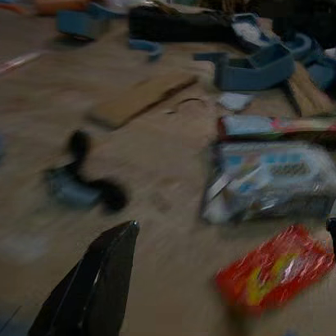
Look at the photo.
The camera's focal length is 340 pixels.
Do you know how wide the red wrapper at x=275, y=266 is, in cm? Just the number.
3.8
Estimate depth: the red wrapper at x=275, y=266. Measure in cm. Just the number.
20.5
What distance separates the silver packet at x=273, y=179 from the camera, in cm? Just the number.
24.6
